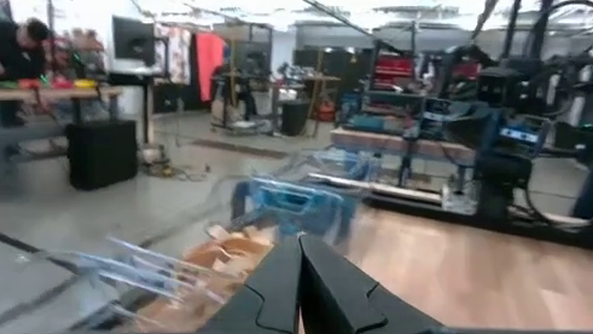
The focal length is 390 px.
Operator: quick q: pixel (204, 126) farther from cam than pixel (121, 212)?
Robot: yes
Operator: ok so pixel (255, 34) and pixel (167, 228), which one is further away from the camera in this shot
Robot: I think pixel (255, 34).
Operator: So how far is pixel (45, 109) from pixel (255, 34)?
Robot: The distance is about 3.2m.
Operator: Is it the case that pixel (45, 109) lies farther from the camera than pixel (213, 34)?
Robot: no
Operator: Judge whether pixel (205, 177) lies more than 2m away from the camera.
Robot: yes
